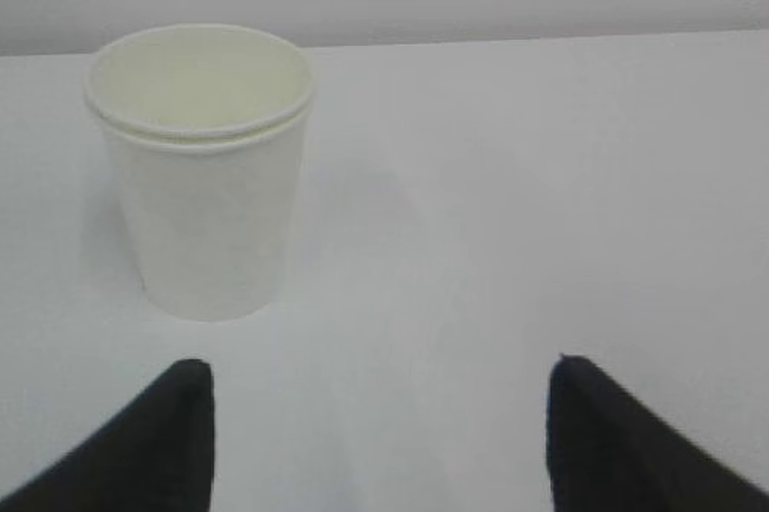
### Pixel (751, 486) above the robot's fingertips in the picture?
No.

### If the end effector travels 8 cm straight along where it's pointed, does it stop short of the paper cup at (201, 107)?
Yes

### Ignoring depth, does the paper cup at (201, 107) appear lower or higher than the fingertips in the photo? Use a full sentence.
The paper cup at (201, 107) is higher in the photo.

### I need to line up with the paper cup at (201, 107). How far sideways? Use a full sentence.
I need to move sideways to line up with the paper cup at (201, 107), and the move is 2.5 in left.

